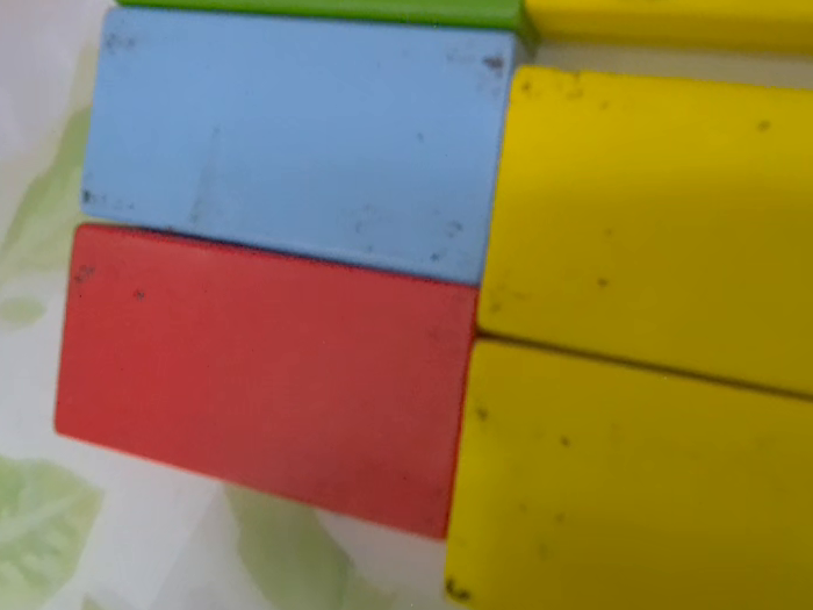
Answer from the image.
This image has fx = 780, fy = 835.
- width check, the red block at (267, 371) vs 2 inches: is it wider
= Nope
